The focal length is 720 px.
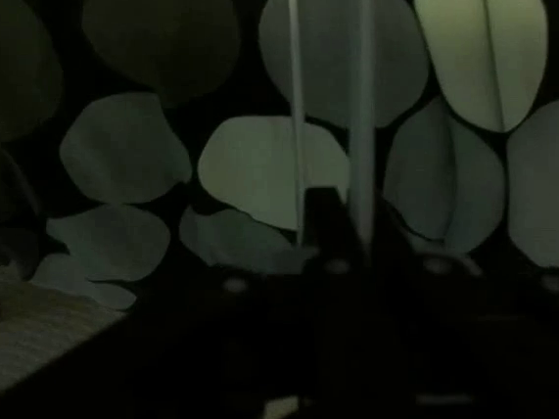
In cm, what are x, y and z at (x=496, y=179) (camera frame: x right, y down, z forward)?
(10.7, -1.6, 36.9)

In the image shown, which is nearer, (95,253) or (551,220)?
(551,220)

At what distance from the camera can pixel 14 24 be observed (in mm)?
336

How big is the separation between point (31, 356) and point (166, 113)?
925 millimetres

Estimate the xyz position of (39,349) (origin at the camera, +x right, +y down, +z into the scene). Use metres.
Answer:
(-0.397, 0.232, 1.173)

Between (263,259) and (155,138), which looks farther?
(263,259)

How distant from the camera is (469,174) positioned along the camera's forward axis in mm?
371

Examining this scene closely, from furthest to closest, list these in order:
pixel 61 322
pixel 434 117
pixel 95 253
pixel 61 322
pixel 95 253
pixel 434 117

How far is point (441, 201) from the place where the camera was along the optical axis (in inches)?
15.41

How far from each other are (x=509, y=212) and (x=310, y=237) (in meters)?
0.247

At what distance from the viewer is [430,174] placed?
381 mm

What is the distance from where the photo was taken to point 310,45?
0.349 meters

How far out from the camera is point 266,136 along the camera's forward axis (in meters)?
0.379

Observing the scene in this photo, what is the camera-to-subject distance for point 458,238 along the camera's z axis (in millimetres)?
403

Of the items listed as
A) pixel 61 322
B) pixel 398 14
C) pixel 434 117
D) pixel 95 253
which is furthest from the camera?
pixel 61 322

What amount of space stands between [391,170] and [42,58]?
188mm

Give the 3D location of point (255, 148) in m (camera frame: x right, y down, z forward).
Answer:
(-0.014, -0.033, 0.384)

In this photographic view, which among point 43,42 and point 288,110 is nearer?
point 43,42

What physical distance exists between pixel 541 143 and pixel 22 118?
258 millimetres

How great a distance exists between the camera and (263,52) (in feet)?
1.154

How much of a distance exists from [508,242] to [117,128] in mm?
213

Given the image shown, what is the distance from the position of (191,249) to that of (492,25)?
236 millimetres

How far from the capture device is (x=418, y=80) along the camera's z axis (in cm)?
35.3
